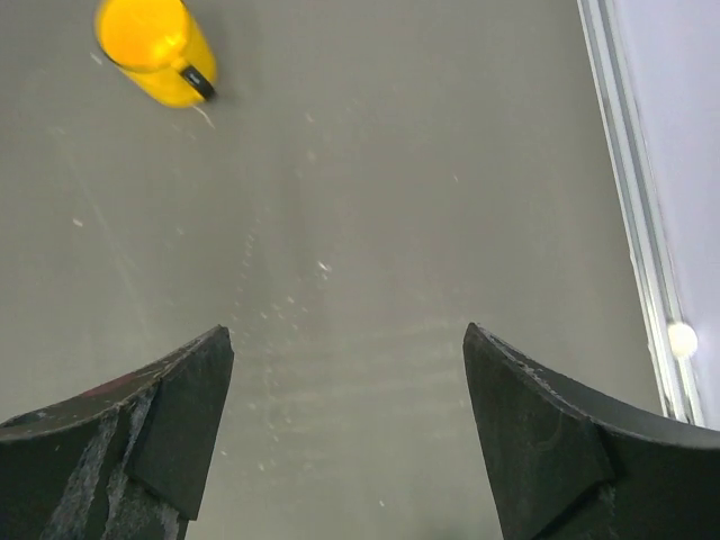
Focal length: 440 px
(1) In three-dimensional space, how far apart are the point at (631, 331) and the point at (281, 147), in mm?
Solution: 423
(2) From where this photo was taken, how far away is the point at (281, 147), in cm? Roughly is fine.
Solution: 48
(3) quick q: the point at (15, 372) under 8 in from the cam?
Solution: no
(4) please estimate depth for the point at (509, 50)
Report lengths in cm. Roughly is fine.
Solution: 49
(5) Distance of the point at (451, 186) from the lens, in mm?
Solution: 476
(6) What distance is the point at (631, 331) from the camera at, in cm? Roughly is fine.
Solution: 46
